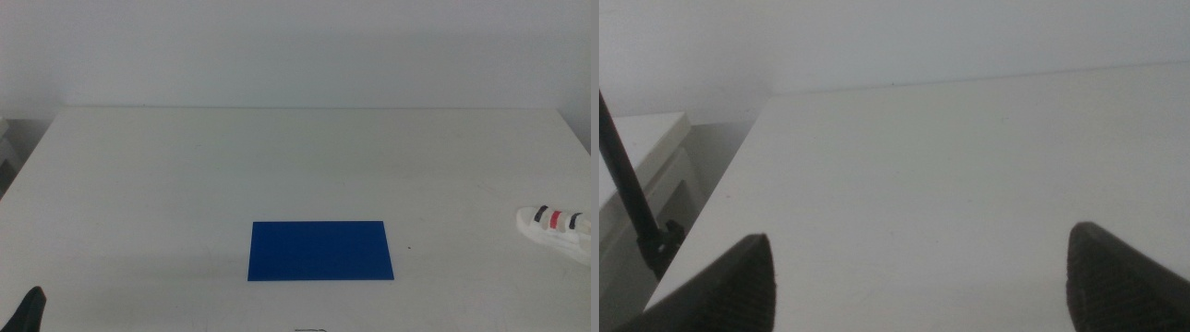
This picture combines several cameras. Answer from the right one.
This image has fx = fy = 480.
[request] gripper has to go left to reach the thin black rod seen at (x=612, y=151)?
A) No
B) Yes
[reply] B
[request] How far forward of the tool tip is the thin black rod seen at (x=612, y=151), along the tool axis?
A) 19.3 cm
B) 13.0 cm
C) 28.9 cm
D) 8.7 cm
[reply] C
